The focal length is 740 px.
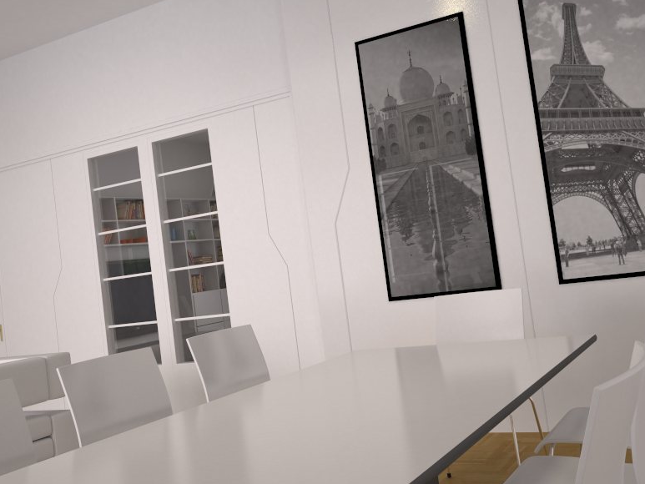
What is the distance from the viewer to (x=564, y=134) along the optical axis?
4312mm

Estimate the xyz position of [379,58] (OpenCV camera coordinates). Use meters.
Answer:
(0.38, -1.23, 4.91)

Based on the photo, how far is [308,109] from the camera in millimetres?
5231

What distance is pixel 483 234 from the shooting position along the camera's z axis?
15.1 ft

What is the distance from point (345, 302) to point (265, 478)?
11.5ft

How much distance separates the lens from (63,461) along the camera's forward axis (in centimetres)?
212

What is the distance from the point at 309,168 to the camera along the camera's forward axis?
5243mm

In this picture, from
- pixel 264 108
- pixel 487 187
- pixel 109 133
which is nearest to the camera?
pixel 487 187

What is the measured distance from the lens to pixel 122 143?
6378mm

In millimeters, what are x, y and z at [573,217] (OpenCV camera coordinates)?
(1484, -145, 4304)

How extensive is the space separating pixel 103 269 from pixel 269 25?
2.63 metres

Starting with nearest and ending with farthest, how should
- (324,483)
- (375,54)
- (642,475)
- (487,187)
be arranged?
(324,483)
(642,475)
(487,187)
(375,54)

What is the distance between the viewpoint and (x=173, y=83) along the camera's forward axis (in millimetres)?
6063

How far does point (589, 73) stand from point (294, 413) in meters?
2.92

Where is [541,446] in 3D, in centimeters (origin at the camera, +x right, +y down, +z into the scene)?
(76, 70, 255)

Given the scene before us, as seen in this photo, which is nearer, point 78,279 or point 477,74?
point 477,74

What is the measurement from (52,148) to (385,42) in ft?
11.4

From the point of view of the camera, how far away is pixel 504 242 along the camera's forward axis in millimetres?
4542

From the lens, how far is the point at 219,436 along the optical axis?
2158 mm

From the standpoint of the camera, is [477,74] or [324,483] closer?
[324,483]

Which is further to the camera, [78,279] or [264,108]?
[78,279]

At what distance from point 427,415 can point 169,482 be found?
720 mm

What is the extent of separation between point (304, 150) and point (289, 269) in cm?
91
